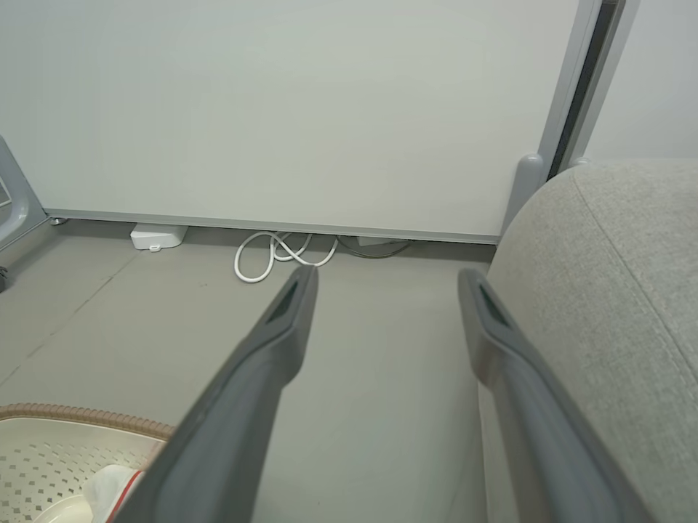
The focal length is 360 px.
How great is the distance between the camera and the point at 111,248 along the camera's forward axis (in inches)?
31.54

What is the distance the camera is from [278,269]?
0.724 metres

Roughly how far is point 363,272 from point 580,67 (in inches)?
19.26

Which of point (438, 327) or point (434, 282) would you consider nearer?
point (438, 327)

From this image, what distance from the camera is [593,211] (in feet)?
0.770

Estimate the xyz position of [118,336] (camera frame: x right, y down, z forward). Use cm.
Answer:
(-37.0, 12.1, 61.0)

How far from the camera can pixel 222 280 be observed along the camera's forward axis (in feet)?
2.321

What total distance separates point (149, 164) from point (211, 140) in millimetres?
139

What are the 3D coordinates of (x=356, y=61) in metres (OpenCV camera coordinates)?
(0.010, -0.288, 0.510)

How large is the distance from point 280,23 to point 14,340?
648 millimetres

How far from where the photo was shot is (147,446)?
331 mm

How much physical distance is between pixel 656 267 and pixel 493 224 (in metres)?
0.485

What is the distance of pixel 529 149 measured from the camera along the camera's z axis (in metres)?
0.545

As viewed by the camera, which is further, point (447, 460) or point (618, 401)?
point (447, 460)

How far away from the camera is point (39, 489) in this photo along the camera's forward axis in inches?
15.08

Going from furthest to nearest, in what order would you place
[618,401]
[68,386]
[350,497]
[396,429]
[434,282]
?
[434,282]
[68,386]
[396,429]
[350,497]
[618,401]

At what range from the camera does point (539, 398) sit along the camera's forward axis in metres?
0.063
